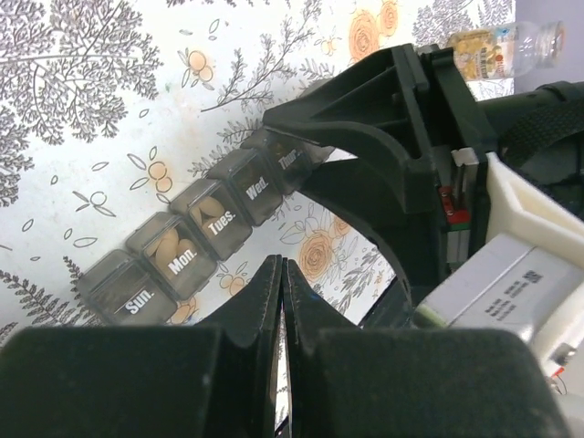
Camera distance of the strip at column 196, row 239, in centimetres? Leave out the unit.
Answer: 18
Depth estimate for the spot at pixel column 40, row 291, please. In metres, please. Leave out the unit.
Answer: 0.15
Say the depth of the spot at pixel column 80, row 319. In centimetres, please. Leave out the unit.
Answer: 17
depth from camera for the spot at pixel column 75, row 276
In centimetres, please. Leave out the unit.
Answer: 16
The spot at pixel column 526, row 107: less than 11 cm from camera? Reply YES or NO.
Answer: NO
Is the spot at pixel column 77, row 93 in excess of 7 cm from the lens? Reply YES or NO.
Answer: YES
